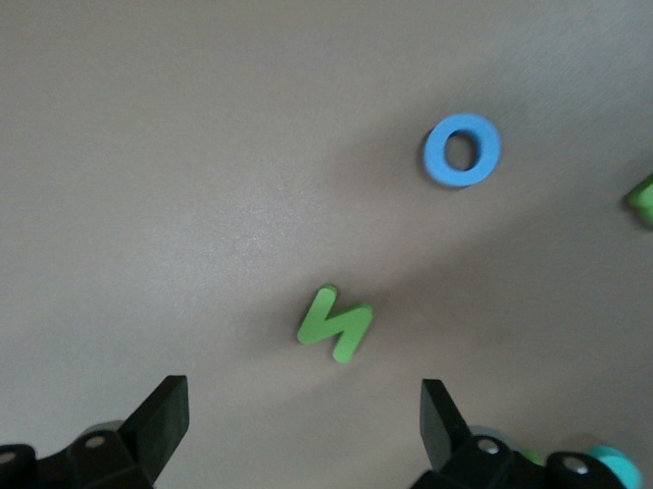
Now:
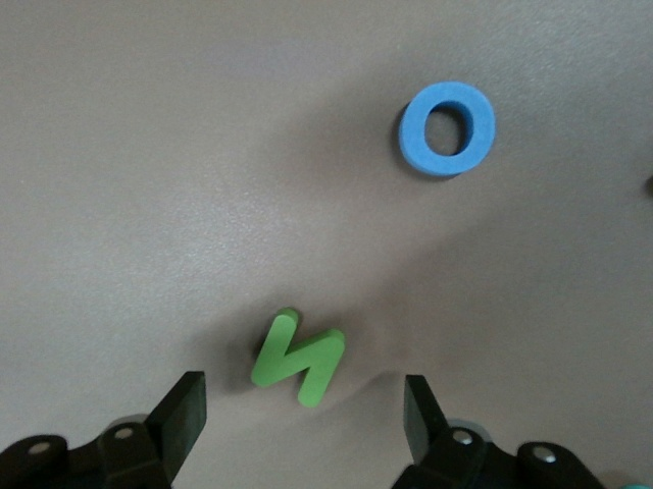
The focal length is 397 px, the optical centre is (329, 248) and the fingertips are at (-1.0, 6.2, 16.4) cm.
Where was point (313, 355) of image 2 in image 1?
[347, 322]
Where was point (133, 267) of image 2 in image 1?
[210, 245]
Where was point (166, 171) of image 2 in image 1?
[241, 173]
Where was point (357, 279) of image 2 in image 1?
[385, 264]
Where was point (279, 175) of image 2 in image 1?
[328, 180]
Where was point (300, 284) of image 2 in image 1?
[339, 266]
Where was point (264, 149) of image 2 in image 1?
[318, 159]
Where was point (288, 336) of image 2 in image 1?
[328, 306]
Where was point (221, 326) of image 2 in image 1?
[275, 296]
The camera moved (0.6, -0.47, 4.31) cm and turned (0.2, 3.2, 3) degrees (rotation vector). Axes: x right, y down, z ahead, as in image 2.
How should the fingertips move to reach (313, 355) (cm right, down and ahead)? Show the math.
Same point in image 1: (347, 322)
Lens distortion: small
With the camera's turn undone = (347, 322) rotated by (-0.2, -3.2, -3) degrees = (329, 323)
Disparity in y = 323 - 355 = -32 px
Pixels from centre = 323 - 248 = 75 px
Depth = (focal length * move down - pixels from centre * move ahead) / disparity = (397 * (-0.47) - 75 * 4.31) / (-32) = (-186.59 - 323.25) / (-32) = -509.84 / (-32) = 15.9 cm
Right of the camera = (x - centre x) * depth / focal length = (313 - 329) * 15.9 / 397 = -0.6 cm
Down from the camera = (y - centre y) * depth / focal length = (355 - 248) * 15.9 / 397 = 4.3 cm
Offset = (right, down, depth) - fingertips = (-0.6, 4.3, 15.9) - (-1.0, 6.2, 16.4) = (0.4, -1.9, -0.5) cm
Would closing now pinch that exact spot? no
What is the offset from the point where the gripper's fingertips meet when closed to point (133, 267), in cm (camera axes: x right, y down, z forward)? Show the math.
Same point in image 1: (210, 245)
Lens distortion: small
With the camera's turn undone = (210, 245) rotated by (-0.2, -3.2, -3) degrees = (185, 253)
Disparity in x = 185 - 133 = 52 px
Pixels from centre = 185 - 329 = -144 px
Depth = (focal length * move right - pixels from centre * move ahead) / disparity = (397 * 0.6 - (-144) * 4.31) / 52 = (238.2 - (-620.64)) / 52 = 858.84 / 52 = 16.5 cm
Right of the camera = (x - centre x) * depth / focal length = (133 - 329) * 16.5 / 397 = -8.1 cm
Down from the camera = (y - centre y) * depth / focal length = (267 - 248) * 16.5 / 397 = 0.8 cm
Offset = (right, down, depth) - fingertips = (-8.1, 0.8, 16.5) - (-1.0, 6.2, 16.4) = (-7.1, -5.4, 0.1) cm
Would closing now pinch that exact spot? no
